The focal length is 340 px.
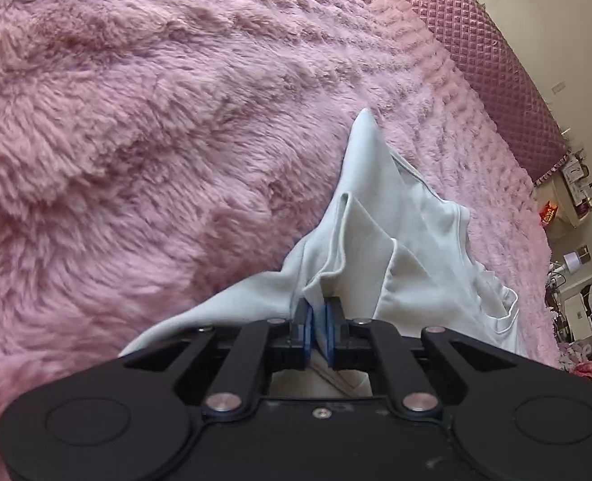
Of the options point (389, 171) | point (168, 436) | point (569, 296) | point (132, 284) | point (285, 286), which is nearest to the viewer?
point (168, 436)

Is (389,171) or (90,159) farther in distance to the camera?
(389,171)

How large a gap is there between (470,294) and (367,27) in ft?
2.12

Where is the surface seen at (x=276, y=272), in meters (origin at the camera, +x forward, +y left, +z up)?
(0.146, 0.009, -0.014)

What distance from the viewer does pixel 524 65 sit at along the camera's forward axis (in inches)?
55.43

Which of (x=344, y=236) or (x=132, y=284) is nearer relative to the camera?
(x=132, y=284)

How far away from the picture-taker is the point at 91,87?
11.1cm

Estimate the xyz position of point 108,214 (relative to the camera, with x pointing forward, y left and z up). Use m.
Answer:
(0.103, 0.066, 0.008)

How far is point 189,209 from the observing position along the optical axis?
128 mm

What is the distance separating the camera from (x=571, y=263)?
1.16 meters

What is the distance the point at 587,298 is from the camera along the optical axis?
1851 mm

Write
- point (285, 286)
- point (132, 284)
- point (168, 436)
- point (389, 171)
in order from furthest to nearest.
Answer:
1. point (389, 171)
2. point (285, 286)
3. point (132, 284)
4. point (168, 436)

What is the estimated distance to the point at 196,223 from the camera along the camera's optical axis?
0.415ft

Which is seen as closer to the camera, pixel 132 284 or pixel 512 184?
pixel 132 284

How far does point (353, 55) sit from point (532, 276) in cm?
88.4

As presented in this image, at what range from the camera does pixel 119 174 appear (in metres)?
0.11

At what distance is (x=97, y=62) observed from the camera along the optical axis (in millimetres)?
118

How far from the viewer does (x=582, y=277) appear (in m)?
1.92

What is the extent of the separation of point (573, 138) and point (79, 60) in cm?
236.0

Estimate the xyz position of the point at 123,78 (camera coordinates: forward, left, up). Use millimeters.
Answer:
(125, 82, 72)

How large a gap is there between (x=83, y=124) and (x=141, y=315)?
7.5 centimetres

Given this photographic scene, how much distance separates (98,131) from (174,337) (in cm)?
8.2

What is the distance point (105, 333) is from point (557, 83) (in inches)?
89.62
